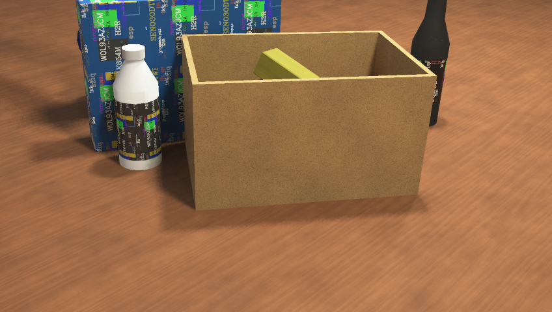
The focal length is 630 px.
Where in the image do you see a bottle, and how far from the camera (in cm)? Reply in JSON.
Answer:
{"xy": [137, 112], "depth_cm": 84.0}

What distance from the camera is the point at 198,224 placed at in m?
0.764

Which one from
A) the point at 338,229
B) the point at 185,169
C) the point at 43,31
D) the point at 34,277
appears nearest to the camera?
the point at 34,277

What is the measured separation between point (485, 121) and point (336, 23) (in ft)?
2.087

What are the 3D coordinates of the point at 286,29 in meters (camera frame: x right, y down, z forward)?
(0.027, -0.313, 1.548)

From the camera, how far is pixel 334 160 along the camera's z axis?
799mm

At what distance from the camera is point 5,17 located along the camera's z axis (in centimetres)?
154.8

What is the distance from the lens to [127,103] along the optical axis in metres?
0.835

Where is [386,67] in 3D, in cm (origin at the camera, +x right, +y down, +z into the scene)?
(16.2, -13.0, 91.3)

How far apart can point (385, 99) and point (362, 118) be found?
0.036m

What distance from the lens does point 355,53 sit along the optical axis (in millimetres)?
946

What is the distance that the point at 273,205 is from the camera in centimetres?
81.1

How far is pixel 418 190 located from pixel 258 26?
1.104 ft

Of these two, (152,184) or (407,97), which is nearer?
(407,97)

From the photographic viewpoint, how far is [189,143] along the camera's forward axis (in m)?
0.854

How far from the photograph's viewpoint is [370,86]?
2.495 feet

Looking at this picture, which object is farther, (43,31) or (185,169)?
(43,31)

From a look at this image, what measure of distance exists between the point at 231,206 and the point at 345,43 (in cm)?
31.4
